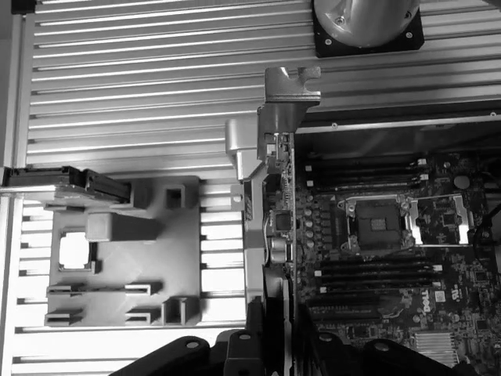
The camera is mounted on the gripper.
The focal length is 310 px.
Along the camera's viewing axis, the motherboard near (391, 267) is 39.4 centimetres out.
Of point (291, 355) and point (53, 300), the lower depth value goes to point (291, 355).
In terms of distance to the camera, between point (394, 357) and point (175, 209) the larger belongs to point (175, 209).
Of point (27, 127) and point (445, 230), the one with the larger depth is point (27, 127).
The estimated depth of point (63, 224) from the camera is 44.8 centimetres.
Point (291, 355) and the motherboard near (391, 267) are 32.8 centimetres apart.
